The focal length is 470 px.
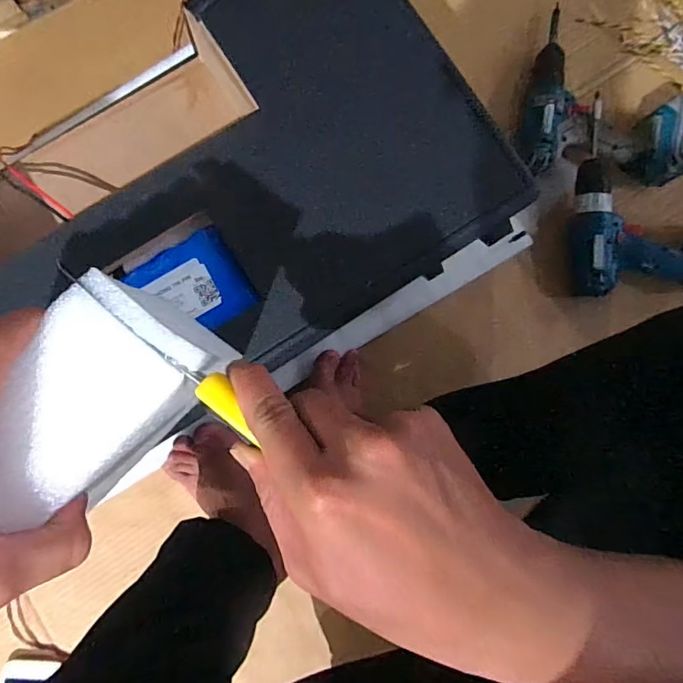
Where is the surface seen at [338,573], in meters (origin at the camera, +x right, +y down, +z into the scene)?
(-0.002, 0.084, 0.181)

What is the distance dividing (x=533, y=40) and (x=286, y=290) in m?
0.623

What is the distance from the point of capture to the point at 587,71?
685mm

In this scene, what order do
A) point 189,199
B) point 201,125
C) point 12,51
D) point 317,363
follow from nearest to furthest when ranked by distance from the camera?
point 189,199 → point 201,125 → point 317,363 → point 12,51

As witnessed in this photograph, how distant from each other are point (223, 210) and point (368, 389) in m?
0.363

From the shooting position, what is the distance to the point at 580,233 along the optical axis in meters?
0.645

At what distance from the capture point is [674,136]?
0.615 metres

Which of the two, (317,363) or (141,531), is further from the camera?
(141,531)

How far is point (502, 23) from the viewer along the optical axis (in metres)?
0.693

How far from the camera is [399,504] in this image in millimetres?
178

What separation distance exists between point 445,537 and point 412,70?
326 millimetres

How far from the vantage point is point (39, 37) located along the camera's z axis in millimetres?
646

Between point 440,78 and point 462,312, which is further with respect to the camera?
point 462,312

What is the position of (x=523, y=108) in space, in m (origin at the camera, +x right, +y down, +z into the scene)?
(0.260, -0.340, 0.670)

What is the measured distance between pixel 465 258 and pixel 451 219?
0.831ft

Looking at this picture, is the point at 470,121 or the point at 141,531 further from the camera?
the point at 141,531

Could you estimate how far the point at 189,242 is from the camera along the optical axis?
34.1cm

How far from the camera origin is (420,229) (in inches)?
13.67

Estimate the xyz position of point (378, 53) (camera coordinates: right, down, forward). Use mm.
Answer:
(28, -225, 349)

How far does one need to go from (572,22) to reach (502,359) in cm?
51.4

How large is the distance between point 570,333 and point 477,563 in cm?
54.4

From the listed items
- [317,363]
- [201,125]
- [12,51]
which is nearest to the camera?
[201,125]

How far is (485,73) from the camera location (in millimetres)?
690
